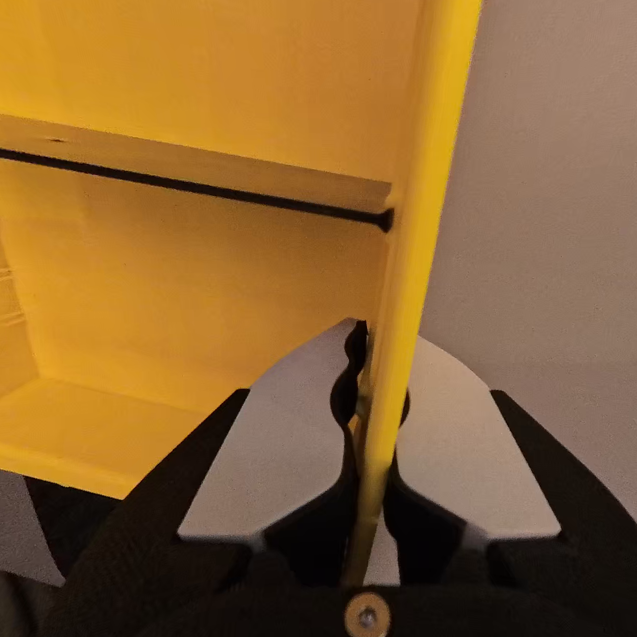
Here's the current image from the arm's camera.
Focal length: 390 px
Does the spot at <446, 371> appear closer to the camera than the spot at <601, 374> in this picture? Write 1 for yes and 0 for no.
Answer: 1
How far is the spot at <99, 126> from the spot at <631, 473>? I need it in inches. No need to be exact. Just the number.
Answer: 11
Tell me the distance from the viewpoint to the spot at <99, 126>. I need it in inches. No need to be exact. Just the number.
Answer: 7
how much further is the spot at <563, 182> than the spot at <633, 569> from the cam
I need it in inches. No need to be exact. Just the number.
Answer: 4
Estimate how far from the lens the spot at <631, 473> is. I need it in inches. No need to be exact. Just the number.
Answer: 7
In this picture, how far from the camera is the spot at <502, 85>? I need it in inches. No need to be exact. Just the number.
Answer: 6
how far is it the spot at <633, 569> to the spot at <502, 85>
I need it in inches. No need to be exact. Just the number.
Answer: 6
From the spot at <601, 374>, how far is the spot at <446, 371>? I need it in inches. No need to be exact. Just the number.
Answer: 5
